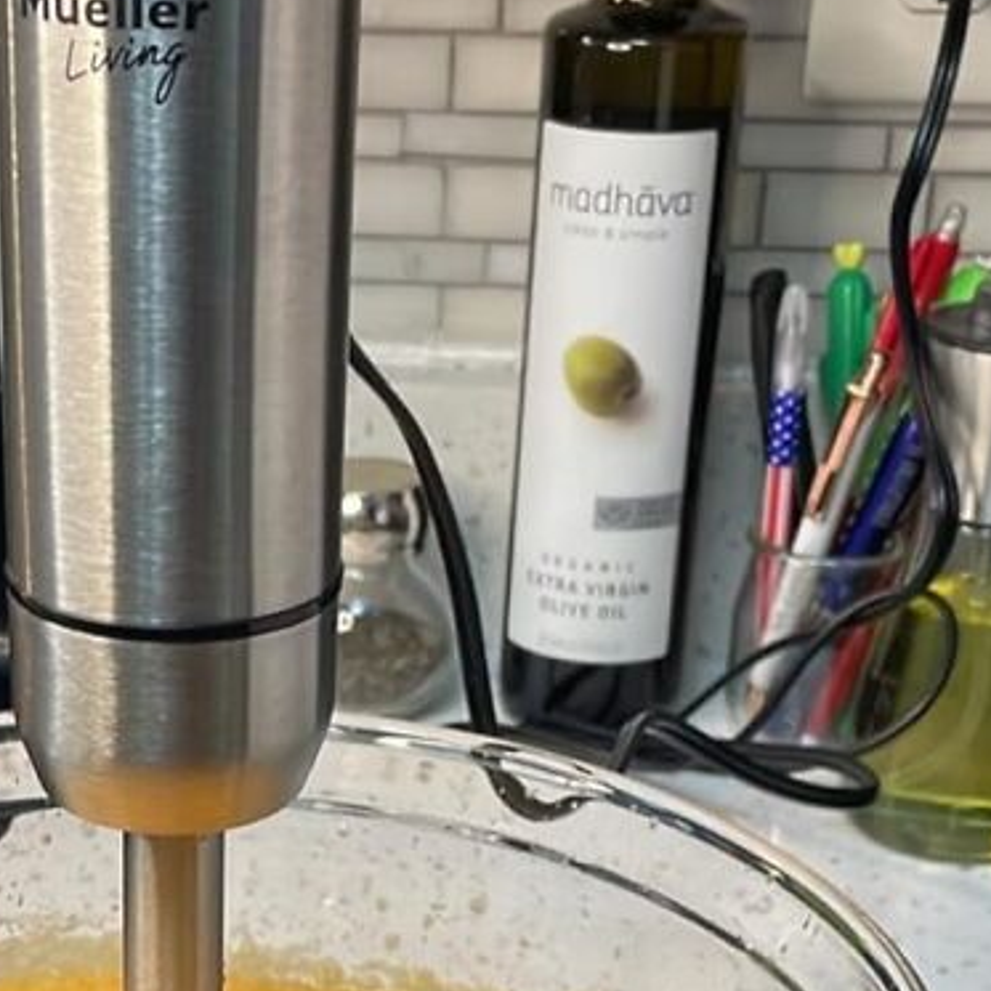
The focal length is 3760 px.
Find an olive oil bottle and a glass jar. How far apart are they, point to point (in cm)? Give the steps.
Olive oil bottle: at (628, 282), depth ≈ 98.1 cm
Glass jar: at (389, 599), depth ≈ 103.5 cm
Difference in the image plane ≈ 10.0 cm
Depth difference = 103.5 - 98.1 = 5.4 cm
Distance = sqrt(difference in the image plane^2 + depth difference^2) = sqrt(10.0^2 + 5.4^2) = 11.4 cm
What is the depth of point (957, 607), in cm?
99.0
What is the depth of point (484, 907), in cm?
87.3
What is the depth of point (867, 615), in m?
0.984
